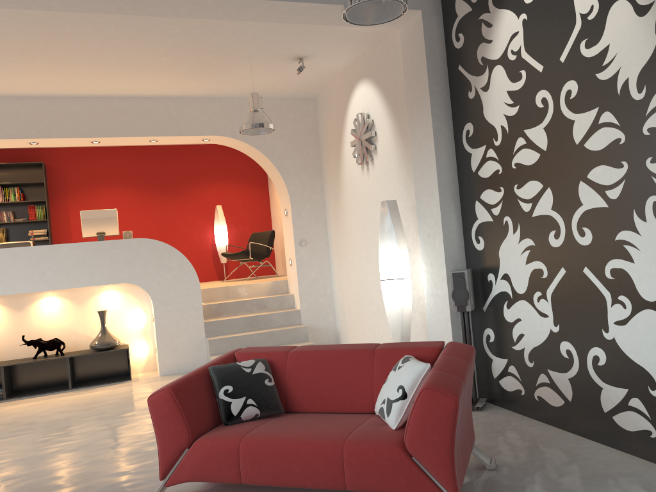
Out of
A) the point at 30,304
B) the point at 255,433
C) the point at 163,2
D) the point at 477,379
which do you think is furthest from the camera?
the point at 30,304

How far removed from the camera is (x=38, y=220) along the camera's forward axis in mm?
9099

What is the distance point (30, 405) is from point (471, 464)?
4.92 meters

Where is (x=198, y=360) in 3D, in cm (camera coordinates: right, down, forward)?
(-165, 146, 725)

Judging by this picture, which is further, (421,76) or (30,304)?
(30,304)

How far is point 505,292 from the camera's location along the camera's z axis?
4341 mm

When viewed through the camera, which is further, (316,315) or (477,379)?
(316,315)

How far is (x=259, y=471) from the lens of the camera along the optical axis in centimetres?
301

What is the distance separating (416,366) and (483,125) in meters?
2.20

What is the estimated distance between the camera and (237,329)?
24.4 feet

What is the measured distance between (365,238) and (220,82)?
256 centimetres

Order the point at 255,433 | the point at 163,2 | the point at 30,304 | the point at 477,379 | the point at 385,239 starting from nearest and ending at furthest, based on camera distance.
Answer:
the point at 255,433, the point at 163,2, the point at 477,379, the point at 385,239, the point at 30,304

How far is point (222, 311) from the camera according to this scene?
762 cm

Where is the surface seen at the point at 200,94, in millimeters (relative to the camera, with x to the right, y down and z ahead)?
(-1630, -1933, 7248)

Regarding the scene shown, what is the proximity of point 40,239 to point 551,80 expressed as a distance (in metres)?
8.17

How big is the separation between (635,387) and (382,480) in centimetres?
163

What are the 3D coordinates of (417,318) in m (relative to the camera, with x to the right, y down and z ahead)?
(0.90, 0.73, 5.70)

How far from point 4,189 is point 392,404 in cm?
828

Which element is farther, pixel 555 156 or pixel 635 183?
pixel 555 156

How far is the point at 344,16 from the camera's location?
11.0 feet

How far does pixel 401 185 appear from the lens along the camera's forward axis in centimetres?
577

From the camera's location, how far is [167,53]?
574 cm

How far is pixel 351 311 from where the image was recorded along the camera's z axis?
24.1ft
